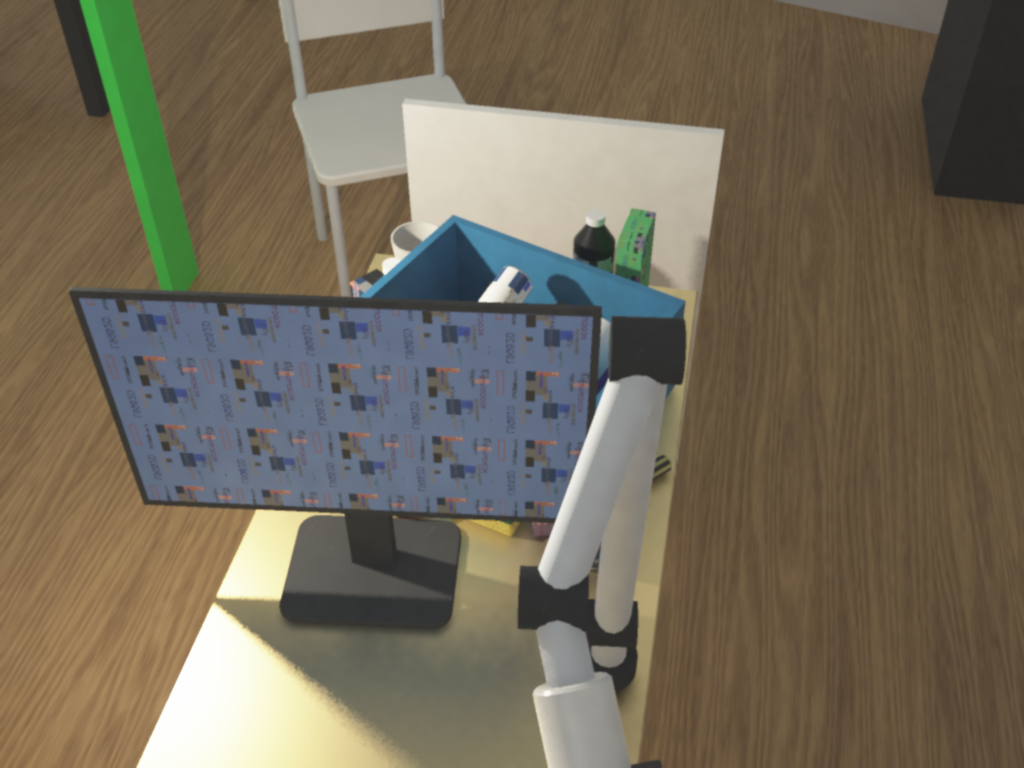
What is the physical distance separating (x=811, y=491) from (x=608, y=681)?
5.876 ft

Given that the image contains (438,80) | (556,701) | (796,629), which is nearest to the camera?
(556,701)

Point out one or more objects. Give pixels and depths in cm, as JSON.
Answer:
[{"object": "monitor", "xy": [350, 426], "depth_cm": 128.3}]

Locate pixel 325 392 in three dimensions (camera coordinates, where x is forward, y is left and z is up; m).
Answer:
(1.248, 0.206, -0.009)

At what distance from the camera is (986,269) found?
3209 millimetres

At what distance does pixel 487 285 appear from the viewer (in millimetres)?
1798

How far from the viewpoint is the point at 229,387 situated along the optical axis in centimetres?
125.2

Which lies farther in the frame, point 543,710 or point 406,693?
point 406,693

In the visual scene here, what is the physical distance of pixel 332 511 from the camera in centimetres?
139.1

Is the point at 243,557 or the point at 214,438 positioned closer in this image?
the point at 214,438

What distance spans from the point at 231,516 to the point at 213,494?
1.230 meters

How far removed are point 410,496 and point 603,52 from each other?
3128mm

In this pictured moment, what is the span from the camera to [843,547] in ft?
8.193

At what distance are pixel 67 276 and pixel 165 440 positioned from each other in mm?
2106

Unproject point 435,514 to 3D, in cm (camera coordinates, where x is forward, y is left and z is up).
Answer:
(138.2, 9.3, -15.9)

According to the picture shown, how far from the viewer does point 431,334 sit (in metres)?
1.179

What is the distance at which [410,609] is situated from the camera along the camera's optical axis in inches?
56.02

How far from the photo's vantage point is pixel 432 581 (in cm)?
145.4
